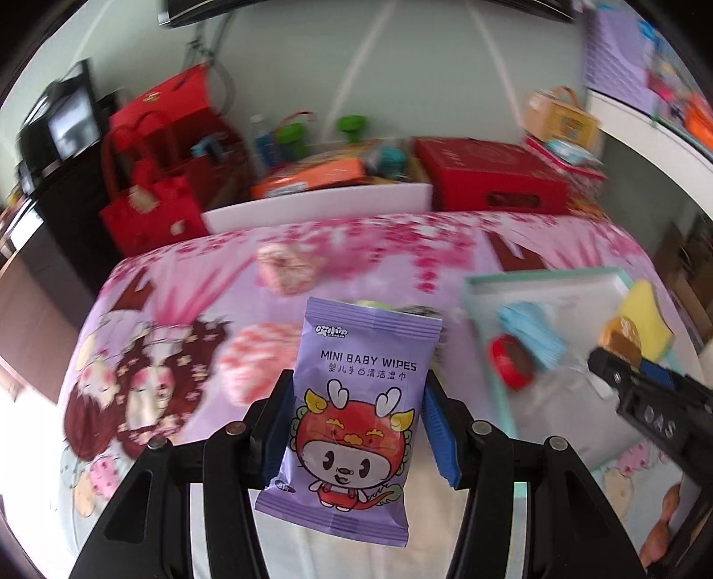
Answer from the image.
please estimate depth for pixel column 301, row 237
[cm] 40.0 centimetres or so.
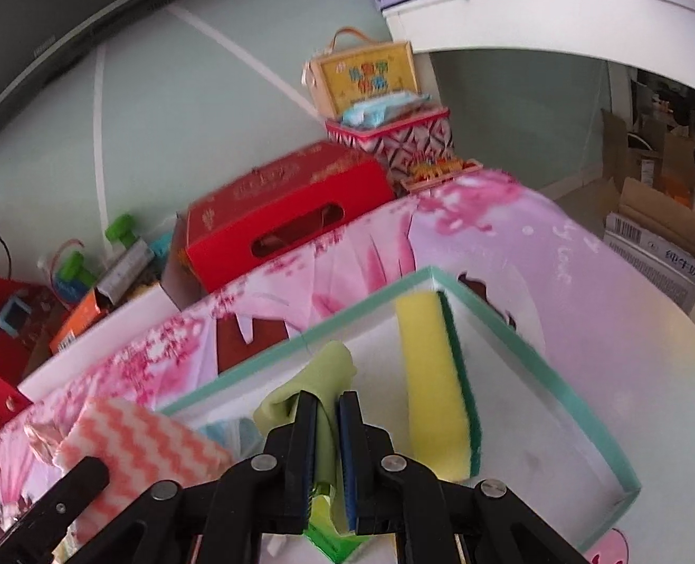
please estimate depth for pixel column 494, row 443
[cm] 16.7 centimetres or so.
